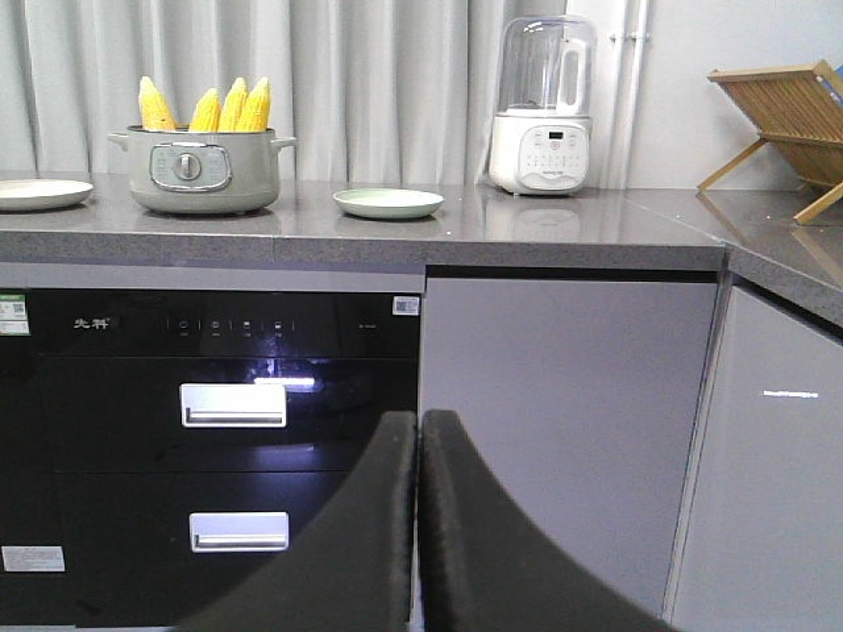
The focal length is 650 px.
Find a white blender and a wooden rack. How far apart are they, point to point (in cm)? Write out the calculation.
White blender: at (540, 109), depth: about 140.4 cm
Wooden rack: at (784, 120), depth: about 135.2 cm
Offset across the image: about 48.9 cm
Depth offset = 140.4 - 135.2 = 5.2 cm
Total distance = sqrt(offset across the image^2 + depth offset^2) = sqrt(48.9^2 + 5.2^2) = 49.2 cm
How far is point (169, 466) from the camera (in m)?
1.070
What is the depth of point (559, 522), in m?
1.151
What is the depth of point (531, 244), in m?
0.978
